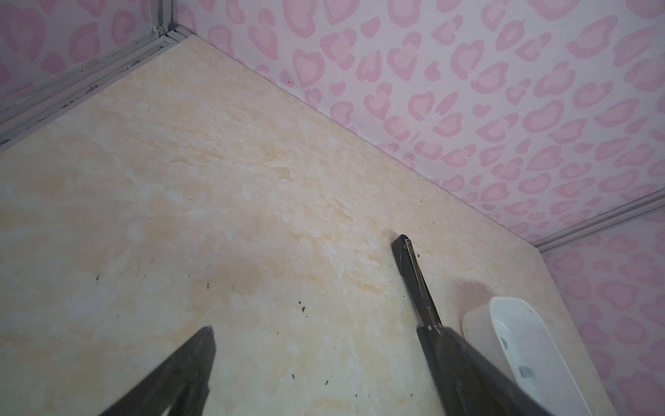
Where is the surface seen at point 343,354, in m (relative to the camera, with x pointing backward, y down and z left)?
(-0.291, 0.172, -0.025)

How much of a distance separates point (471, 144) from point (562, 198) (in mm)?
334

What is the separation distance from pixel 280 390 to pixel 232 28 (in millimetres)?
598

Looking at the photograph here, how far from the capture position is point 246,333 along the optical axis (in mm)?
253

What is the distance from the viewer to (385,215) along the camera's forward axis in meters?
0.470

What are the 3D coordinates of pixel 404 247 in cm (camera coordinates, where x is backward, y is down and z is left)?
(-40.6, 6.5, -14.2)

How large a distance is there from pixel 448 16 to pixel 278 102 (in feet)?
1.148

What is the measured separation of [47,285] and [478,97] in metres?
0.715

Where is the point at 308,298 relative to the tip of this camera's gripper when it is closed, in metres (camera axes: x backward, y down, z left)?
(-0.212, 0.061, 0.019)

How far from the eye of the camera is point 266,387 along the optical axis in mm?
238

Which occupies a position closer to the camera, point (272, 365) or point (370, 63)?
point (272, 365)

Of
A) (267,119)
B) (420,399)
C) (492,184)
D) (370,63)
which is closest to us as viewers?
(420,399)

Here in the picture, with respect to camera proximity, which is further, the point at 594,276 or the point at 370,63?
the point at 594,276

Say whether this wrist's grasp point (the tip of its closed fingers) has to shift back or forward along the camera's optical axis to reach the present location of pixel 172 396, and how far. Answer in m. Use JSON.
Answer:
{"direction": "back", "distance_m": 0.024}

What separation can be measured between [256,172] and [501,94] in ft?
1.752

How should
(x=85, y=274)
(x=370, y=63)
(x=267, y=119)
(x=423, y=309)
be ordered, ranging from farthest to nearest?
(x=370, y=63) → (x=267, y=119) → (x=423, y=309) → (x=85, y=274)

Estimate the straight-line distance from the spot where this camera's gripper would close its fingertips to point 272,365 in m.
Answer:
0.196

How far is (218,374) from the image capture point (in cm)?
22.5

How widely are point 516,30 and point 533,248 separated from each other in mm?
616

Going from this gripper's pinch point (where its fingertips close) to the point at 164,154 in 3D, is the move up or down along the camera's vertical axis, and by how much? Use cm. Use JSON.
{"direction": "up", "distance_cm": 11.8}

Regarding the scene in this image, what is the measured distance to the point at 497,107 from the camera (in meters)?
0.516

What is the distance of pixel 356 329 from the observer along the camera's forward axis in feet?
1.039

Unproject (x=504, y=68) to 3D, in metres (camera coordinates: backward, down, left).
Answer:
(-0.465, -0.260, -0.362)

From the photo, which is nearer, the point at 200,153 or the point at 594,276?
the point at 200,153

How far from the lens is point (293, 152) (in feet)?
1.426

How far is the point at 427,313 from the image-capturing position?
357 millimetres

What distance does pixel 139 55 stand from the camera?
39.5cm
